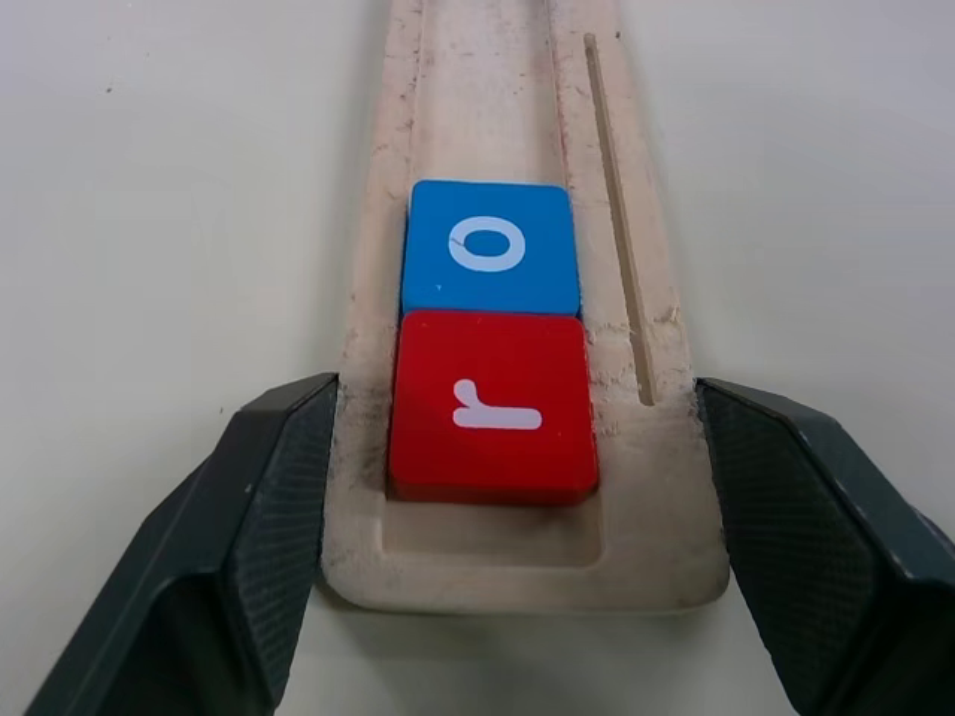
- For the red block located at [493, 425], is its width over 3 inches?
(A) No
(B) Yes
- A
